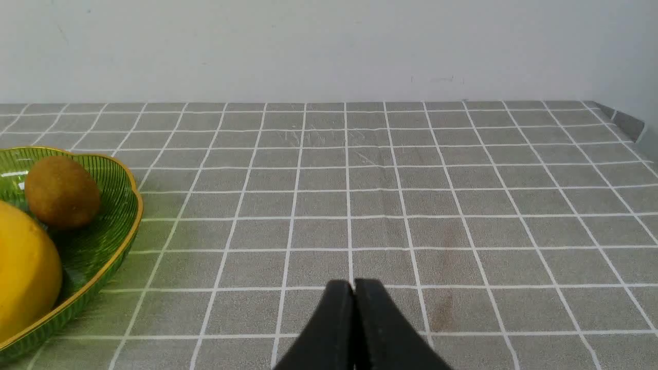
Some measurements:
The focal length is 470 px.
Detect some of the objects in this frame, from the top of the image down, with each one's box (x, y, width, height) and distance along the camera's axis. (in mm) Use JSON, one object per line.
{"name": "green basket", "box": [0, 147, 143, 218], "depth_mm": 354}
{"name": "brown potato", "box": [25, 156, 76, 74], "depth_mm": 350}
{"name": "yellow fruit", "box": [0, 200, 62, 143], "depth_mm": 287}

